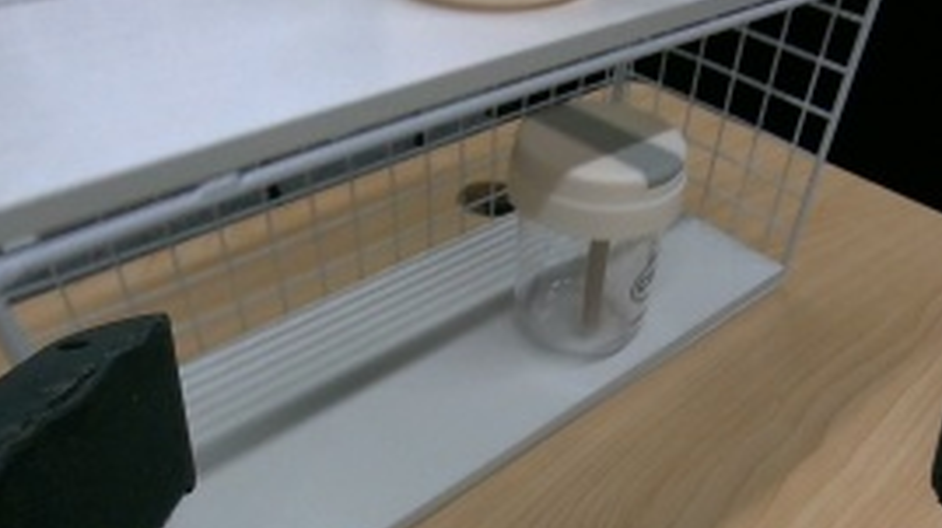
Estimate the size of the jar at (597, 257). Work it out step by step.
Actual span ≈ 12.5 cm
Edges: (597, 103), (597, 354)
Span in the image = 354 - 103 = 251 px
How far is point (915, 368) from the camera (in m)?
0.436
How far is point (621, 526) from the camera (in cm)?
35.0
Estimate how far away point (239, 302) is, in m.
0.452
